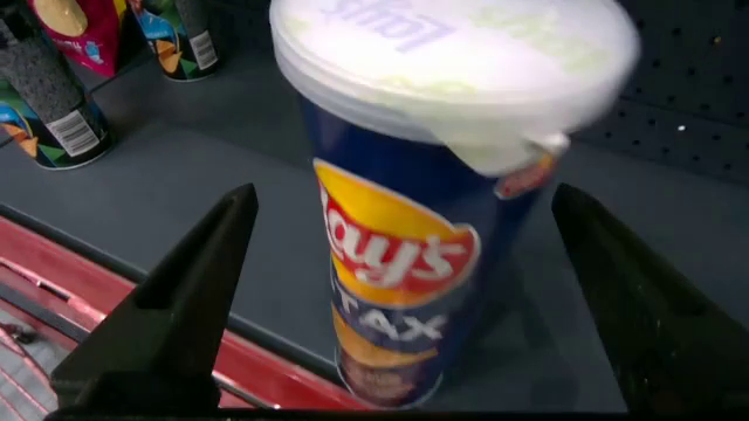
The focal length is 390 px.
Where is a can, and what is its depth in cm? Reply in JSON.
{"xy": [172, 19], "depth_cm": 37.2}
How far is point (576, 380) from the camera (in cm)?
23.0
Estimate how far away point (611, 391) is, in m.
0.226
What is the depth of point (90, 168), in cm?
34.1
